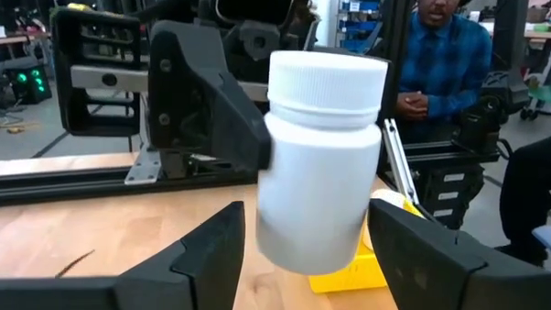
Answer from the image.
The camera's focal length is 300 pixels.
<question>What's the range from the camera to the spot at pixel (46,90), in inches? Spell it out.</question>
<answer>one hundred fifty inches</answer>
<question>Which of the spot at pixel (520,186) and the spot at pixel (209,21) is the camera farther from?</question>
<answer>the spot at pixel (520,186)</answer>
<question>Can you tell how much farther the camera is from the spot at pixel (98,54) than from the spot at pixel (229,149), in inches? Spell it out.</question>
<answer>one inch</answer>
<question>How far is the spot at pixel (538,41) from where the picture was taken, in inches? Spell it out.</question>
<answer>one hundred thirty-three inches</answer>
